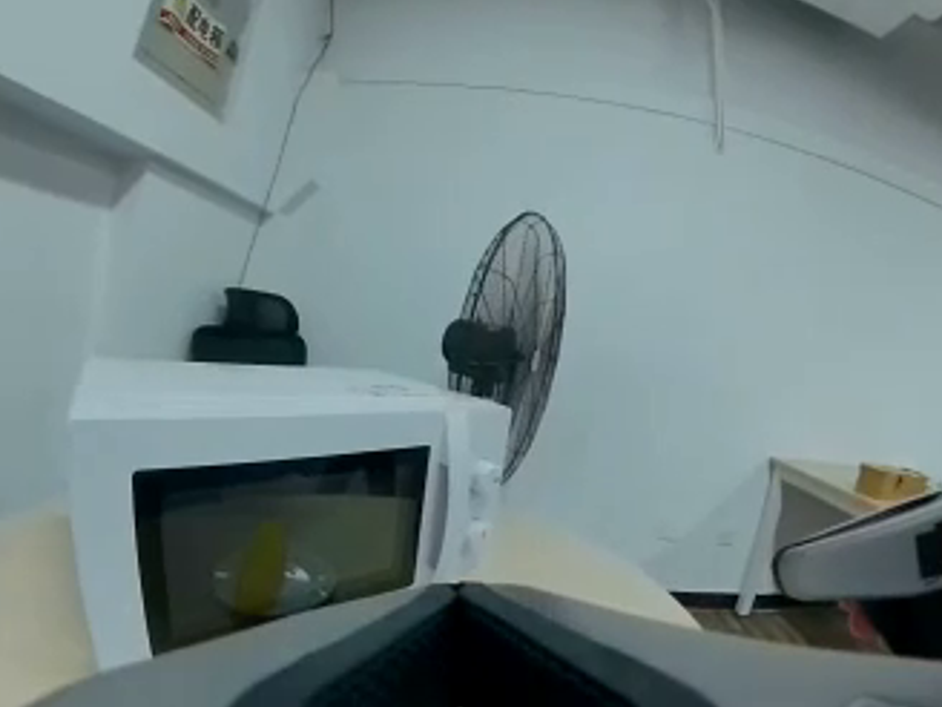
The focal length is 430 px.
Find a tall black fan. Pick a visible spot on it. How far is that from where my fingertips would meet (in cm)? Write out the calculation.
Where the fingertips would meet: pixel (477, 578), depth ≈ 11.0 cm
Tall black fan: pixel (504, 340), depth ≈ 119.6 cm
Ahead = object depth - fingertip depth = 119.6 - 11.0 = 108.6 cm
Right of the fingertips ≈ 15.0 cm
Down from the fingertips ≈ -15.9 cm
Total distance = √(ahead² + right² + down²) = √(108.6² + 15.0² + (-15.9)²) = 110.8 cm
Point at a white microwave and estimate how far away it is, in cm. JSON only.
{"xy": [236, 495], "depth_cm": 31.0}
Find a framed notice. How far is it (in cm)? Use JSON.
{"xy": [196, 30], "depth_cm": 98.8}
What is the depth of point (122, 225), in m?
1.02
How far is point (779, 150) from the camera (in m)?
1.52
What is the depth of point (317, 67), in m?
1.65
